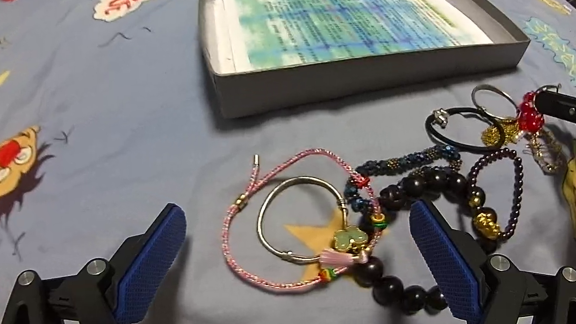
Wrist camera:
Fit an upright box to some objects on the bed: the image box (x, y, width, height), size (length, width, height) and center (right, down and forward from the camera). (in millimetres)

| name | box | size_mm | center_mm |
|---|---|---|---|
| black bead bracelet | [468, 148, 56, 94] | [76, 49, 20] | [129, 22, 146] |

